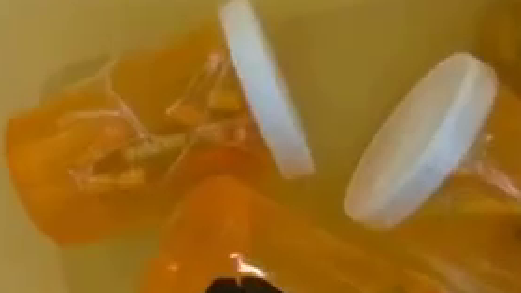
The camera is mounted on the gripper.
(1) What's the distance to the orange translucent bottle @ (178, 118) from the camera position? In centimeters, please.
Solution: around 14.8 centimeters
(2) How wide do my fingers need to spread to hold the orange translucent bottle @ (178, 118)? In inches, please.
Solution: around 1.6 inches
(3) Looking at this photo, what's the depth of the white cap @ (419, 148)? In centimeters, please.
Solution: around 12.4 centimeters
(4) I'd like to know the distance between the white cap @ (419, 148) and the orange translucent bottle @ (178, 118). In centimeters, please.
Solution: around 5.6 centimeters
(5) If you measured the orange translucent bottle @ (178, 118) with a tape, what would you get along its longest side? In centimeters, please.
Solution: around 7.1 centimeters
